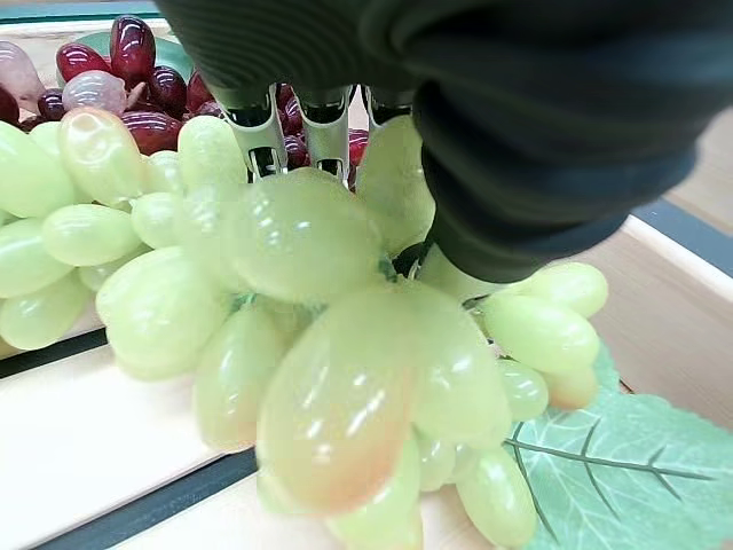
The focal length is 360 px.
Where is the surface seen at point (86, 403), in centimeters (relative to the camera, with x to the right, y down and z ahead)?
(-10.0, 3.8, 12.5)

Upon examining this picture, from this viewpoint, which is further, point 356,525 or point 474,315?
point 474,315

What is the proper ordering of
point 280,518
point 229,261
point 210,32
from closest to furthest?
point 210,32
point 229,261
point 280,518

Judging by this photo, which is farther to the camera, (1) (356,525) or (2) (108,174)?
(2) (108,174)

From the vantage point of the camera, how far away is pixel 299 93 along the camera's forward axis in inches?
4.19

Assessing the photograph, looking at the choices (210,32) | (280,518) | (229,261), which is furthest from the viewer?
(280,518)

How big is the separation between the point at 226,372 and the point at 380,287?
0.04 meters

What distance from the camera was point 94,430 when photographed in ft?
0.39

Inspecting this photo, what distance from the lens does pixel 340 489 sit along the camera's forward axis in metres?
0.07

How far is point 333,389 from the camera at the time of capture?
6.9cm

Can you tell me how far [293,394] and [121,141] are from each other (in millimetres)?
110

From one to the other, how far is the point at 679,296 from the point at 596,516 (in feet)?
0.30

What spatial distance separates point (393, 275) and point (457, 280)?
0.02m

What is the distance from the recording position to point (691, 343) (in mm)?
142

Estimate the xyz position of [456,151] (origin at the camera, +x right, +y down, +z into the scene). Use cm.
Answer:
(1.3, -2.3, 5.8)

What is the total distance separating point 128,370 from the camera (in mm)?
99

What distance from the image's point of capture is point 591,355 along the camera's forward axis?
103 millimetres

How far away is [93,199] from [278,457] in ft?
0.37

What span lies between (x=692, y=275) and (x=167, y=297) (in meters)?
0.18

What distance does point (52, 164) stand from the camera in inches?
4.46

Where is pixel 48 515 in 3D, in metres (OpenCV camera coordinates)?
(-0.093, 0.063, 0.102)

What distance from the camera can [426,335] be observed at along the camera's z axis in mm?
78

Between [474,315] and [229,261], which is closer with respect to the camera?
[229,261]
